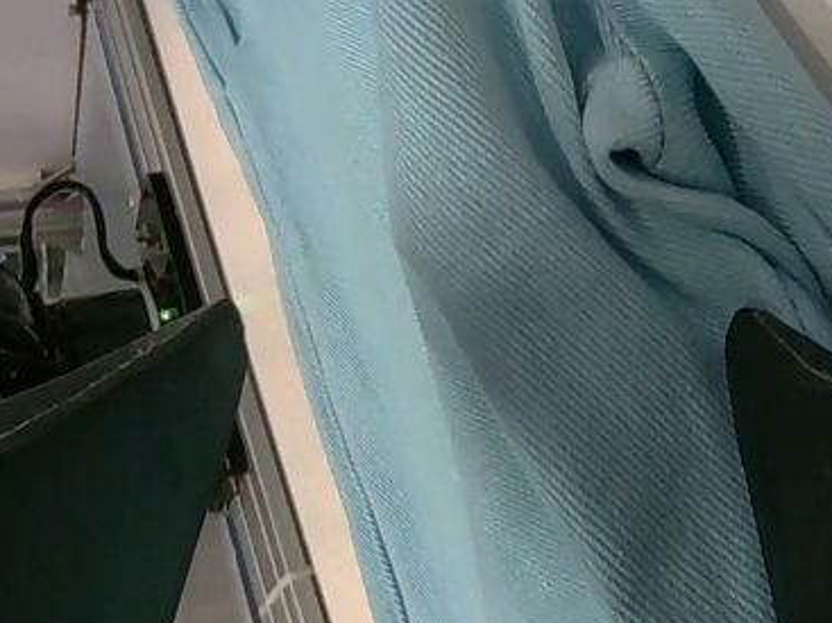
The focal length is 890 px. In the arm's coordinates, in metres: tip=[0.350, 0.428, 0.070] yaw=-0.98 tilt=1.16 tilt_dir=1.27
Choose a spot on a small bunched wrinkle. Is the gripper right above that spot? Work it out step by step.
Small bunched wrinkle: pixel (633, 116)
Going straight down, the gripper lands at: (531, 323)
Error right in the image ≈ 0.010 m
Error up in the image ≈ 0.037 m
Image right, in the arm's axes = (cos(yaw), sin(yaw)) = (cos(-0.98), sin(-0.98)) = (0.557, -0.830)
Image up, in the arm's axes = (-sin(yaw), cos(yaw)) = (0.830, 0.557)
Move = error right × image right + error up × image up = 0.010 × (0.557, -0.830) + 0.037 × (0.830, 0.557) = (0.036, 0.012) m
New position = tip + move = (0.350, 0.428) + (0.036, 0.012) = (0.386, 0.440) m
Length of the move = √(0.036² + 0.012²) = 0.038 m
Lined up (within 0.02 m)? 0.038 ≥ 0.02, so no
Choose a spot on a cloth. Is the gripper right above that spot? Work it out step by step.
Cloth: pixel (456, 195)
Going straight down, the gripper lands at: (531, 323)
Error right in the image ≈ -0.015 m
Error up in the image ≈ 0.022 m
Image right, in the arm's axes = (cos(yaw), sin(yaw)) = (cos(-0.98), sin(-0.98)) = (0.557, -0.830)
Image up, in the arm's axes = (-sin(yaw), cos(yaw)) = (0.830, 0.557)
Move = error right × image right + error up × image up = -0.015 × (0.557, -0.830) + 0.022 × (0.830, 0.557) = (0.010, 0.025) m
New position = tip + move = (0.350, 0.428) + (0.010, 0.025) = (0.360, 0.453) m
Length of the move = √(0.010² + 0.025²) = 0.027 m
Lined up (within 0.02 m)? 0.027 ≥ 0.02, so no
